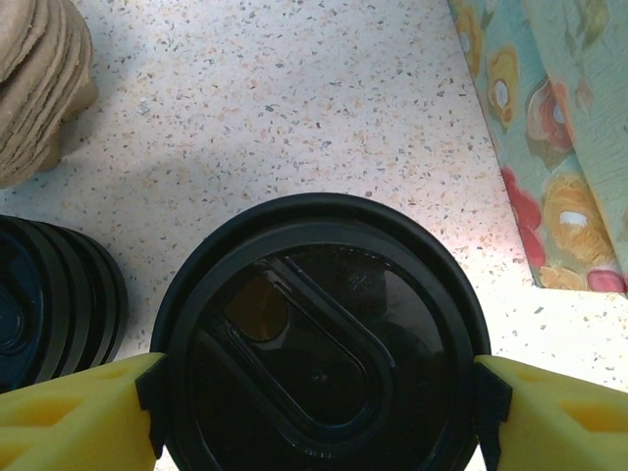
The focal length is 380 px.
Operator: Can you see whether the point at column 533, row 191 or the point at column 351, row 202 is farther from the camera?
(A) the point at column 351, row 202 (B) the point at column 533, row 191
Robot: (B)
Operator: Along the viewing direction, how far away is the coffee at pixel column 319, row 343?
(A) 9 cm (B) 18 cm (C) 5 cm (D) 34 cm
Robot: (A)
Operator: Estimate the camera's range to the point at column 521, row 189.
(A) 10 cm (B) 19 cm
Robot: (B)
